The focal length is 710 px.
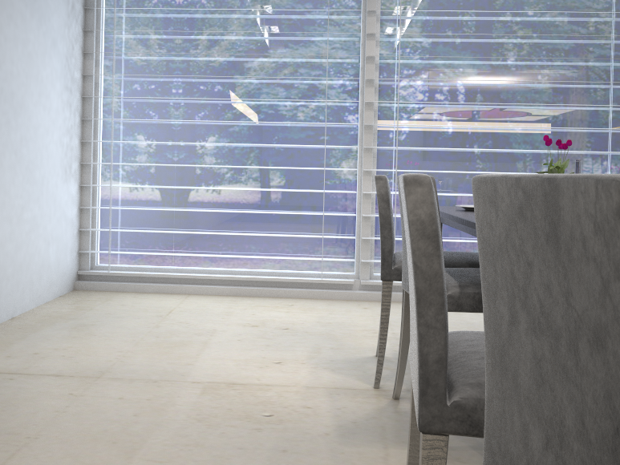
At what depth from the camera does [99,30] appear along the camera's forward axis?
14.4 ft

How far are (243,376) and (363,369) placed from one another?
48cm

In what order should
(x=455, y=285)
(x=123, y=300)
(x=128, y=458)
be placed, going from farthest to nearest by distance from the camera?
(x=123, y=300) → (x=455, y=285) → (x=128, y=458)

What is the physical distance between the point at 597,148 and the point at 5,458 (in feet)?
12.5

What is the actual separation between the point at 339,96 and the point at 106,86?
1502 mm

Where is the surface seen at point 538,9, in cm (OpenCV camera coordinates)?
(141, -138, 436)

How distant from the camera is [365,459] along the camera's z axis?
1.94 m

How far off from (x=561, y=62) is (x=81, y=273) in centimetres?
327

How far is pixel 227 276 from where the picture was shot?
4431 millimetres

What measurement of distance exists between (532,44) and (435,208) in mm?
3697

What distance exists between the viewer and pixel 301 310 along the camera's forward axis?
398 centimetres

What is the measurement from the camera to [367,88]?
14.3ft

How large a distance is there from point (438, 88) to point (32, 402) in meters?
3.08

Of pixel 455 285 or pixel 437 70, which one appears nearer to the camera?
pixel 455 285

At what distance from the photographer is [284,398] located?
2.43 meters

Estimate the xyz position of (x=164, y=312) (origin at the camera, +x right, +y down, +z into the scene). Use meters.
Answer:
(-0.78, 0.43, 3.80)

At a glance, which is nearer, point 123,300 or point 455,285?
point 455,285

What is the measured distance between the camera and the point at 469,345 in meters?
1.29

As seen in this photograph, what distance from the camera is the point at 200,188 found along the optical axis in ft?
14.4

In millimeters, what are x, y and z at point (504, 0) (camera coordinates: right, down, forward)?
(1207, -1438, 4363)

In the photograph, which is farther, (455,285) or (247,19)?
(247,19)

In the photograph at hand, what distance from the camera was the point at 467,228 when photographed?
2343mm

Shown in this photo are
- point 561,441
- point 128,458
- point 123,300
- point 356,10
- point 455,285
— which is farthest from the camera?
point 356,10
